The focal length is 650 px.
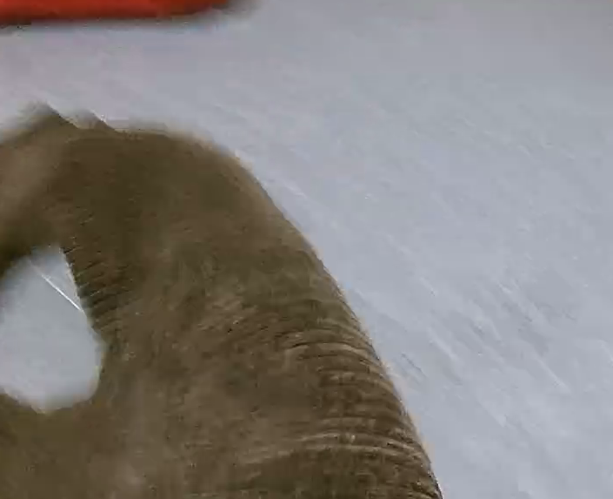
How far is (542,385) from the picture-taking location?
0.338m

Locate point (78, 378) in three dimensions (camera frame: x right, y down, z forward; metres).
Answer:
(-0.125, 0.063, 0.334)

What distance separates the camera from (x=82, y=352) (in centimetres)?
34.9

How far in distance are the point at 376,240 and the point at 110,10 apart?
589mm

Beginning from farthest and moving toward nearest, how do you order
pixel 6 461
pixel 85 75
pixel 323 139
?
pixel 85 75 → pixel 323 139 → pixel 6 461

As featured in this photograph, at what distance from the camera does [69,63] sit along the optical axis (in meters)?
0.708

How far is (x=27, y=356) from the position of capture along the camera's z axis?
1.135 ft

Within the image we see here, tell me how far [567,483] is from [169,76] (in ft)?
1.815

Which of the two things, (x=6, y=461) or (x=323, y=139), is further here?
(x=323, y=139)

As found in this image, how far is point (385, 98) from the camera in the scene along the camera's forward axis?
630 mm

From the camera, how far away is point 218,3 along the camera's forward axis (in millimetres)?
845

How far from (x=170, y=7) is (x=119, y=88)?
229 mm

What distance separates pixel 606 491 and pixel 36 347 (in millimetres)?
319

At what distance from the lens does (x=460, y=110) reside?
0.623 m

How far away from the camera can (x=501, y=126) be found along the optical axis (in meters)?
0.599

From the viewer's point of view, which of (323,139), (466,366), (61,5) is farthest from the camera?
(61,5)

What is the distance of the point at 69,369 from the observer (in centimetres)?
33.8

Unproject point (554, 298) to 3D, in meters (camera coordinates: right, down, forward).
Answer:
(0.159, 0.029, 0.400)

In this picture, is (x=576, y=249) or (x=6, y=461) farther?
(x=576, y=249)

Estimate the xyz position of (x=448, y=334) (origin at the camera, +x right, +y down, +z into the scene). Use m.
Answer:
(0.081, 0.049, 0.368)

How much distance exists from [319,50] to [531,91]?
0.243 m

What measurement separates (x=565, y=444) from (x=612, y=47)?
782mm

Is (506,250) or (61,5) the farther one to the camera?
(61,5)
